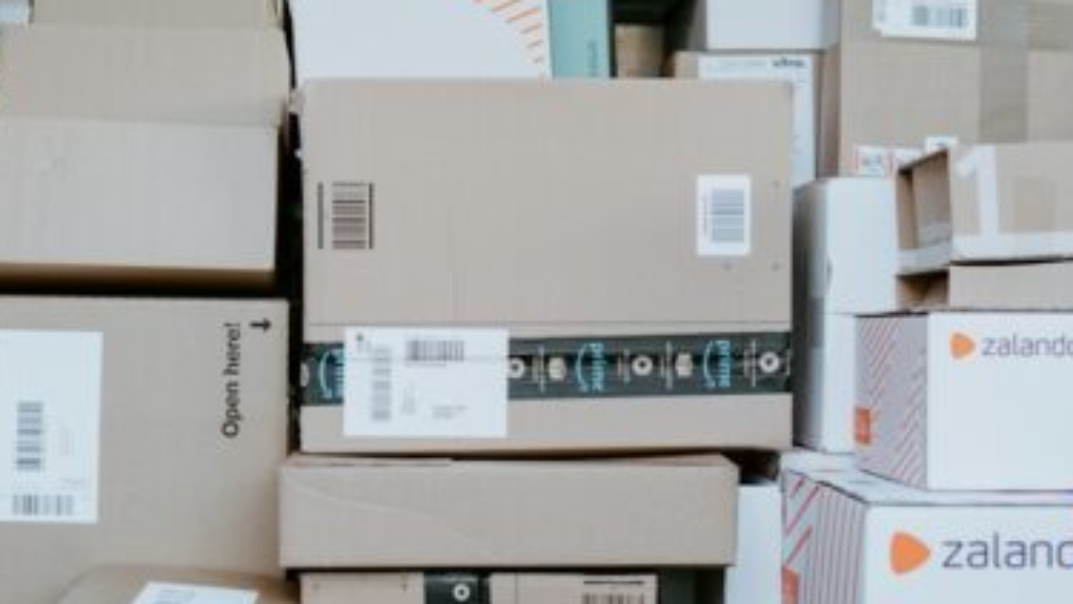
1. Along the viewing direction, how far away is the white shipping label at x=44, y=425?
The distance from the camera to the white shipping label at x=44, y=425 is 182.2 centimeters.
